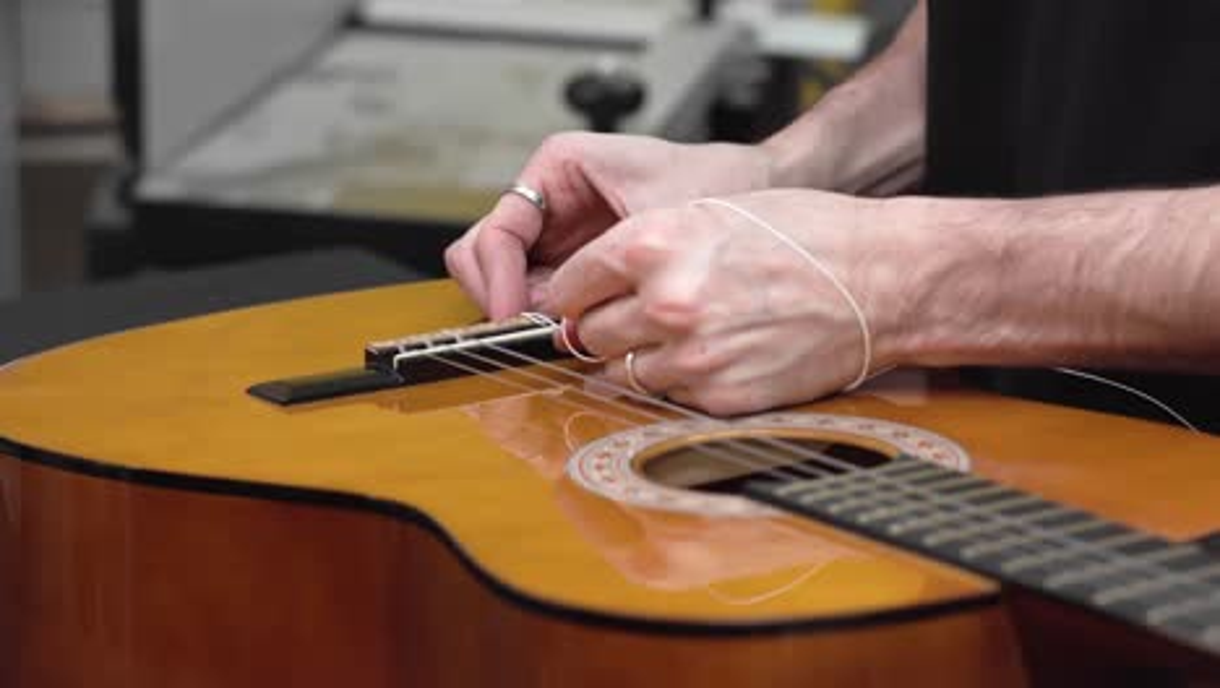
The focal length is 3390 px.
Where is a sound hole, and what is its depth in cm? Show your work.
Location: (754, 462)
Opposite edges: (639, 470), (892, 454)
Size in pixels = √((892 − 639)² + (470 − 454)²) = 254 px
Actual size ≈ 8.7 cm
Depth = focal length × actual size / size in pixels = 3390 × 8.7 / 254 = 116.1 cm
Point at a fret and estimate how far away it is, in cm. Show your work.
Location: (958, 506)
Opposite edges: (864, 519), (1036, 499)
Size in pixels = √((1036 − 864)² + (519 − 499)²) = 173 px
Actual size ≈ 5.5 cm
Depth = focal length × actual size / size in pixels = 3390 × 5.5 / 173 = 107.8 cm
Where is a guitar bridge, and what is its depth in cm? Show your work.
Location: (426, 360)
Opposite edges: (251, 394), (556, 329)
Size in pixels = √((556 − 251)² + (394 − 329)²) = 312 px
Actual size ≈ 11.7 cm
Depth = focal length × actual size / size in pixels = 3390 × 11.7 / 312 = 127.1 cm
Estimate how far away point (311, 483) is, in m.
1.11
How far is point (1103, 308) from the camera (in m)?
1.18
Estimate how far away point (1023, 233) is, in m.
1.19
